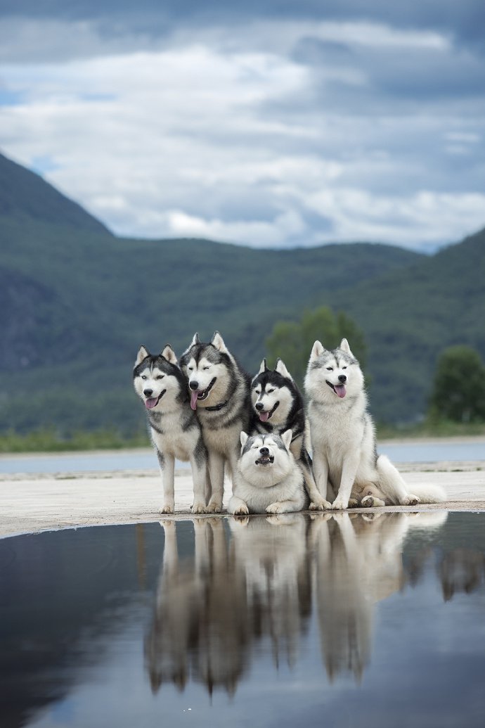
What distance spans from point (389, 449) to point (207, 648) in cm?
3466

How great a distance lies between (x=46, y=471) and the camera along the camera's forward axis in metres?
28.6

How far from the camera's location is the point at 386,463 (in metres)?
11.8

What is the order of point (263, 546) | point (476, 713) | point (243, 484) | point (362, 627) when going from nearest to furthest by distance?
point (476, 713)
point (362, 627)
point (263, 546)
point (243, 484)

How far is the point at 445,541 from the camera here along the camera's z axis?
8.55 meters

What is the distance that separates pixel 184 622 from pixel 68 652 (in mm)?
779

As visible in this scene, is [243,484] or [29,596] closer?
[29,596]

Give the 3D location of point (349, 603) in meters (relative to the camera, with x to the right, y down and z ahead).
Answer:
(0.61, 1.36, 6.01)

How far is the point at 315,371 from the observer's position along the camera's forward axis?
11398mm

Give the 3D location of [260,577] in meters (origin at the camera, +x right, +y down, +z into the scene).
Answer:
(0.12, 1.43, 7.11)

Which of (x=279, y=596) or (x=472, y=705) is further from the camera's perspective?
(x=279, y=596)

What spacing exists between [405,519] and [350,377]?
1.74 m

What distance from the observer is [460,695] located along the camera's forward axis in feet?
14.1

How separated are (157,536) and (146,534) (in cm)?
25

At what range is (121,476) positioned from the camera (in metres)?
22.0

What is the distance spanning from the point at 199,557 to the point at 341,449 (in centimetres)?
344

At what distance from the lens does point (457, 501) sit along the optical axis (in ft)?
41.1

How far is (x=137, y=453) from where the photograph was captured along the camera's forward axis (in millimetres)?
42844

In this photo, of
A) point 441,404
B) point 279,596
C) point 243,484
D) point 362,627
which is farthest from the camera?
point 441,404

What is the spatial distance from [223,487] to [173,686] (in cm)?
726

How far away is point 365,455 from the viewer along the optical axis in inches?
450

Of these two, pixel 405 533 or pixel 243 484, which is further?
pixel 243 484

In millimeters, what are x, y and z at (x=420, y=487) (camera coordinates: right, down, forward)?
(2047, 1421, 12188)
